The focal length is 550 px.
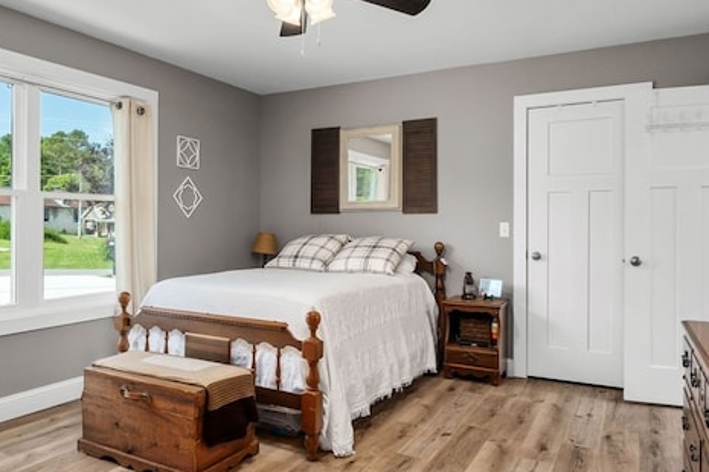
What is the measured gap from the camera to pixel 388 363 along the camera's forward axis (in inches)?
136

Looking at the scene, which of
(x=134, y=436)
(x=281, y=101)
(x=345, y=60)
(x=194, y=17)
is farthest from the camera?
(x=281, y=101)

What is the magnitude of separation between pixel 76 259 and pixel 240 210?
67.5 inches

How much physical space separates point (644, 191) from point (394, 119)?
2.00 metres

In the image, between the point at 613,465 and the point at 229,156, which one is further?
the point at 229,156

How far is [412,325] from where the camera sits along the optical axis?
395 cm

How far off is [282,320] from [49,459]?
1.35 metres

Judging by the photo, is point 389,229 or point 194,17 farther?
point 389,229

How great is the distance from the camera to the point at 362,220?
195 inches

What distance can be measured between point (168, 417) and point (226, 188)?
282cm

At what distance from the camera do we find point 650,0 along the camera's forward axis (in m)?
3.24

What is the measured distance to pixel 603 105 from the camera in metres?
4.07

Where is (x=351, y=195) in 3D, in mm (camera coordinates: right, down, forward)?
(-37, -371, 4999)

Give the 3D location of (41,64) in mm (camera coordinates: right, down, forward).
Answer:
(-1974, -1084, 3287)

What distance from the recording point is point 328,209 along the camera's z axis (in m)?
5.10

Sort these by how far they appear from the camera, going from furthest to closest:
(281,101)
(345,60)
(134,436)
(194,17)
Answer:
(281,101), (345,60), (194,17), (134,436)

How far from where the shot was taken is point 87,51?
360cm

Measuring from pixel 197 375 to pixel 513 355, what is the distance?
2.72 m

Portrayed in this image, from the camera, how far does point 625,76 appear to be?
402 centimetres

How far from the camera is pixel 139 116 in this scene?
13.0 feet

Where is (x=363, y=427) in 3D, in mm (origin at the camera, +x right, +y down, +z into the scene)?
(46, 1117, 3237)

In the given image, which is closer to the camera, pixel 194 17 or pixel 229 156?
pixel 194 17

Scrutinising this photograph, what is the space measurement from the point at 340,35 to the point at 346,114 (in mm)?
1325
